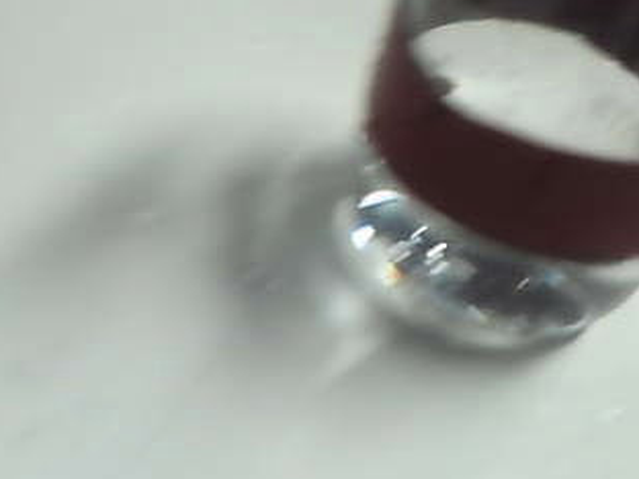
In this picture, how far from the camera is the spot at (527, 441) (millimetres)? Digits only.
178

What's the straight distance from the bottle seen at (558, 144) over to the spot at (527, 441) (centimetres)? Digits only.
6.7

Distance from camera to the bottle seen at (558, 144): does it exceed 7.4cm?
Yes

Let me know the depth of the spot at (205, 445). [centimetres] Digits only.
16.1

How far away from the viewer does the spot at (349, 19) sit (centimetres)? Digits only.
26.4

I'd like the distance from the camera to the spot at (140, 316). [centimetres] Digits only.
17.8

